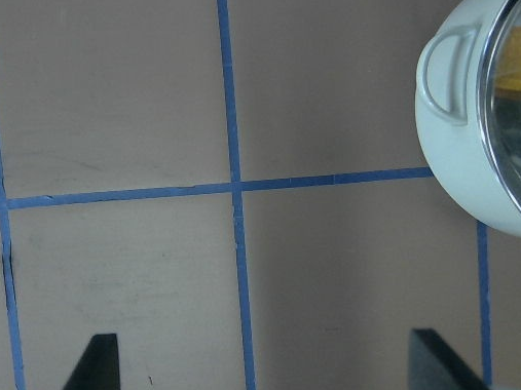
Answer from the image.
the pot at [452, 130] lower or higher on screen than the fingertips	higher
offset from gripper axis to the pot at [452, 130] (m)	right by 0.16 / up by 0.07
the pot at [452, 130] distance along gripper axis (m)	0.21
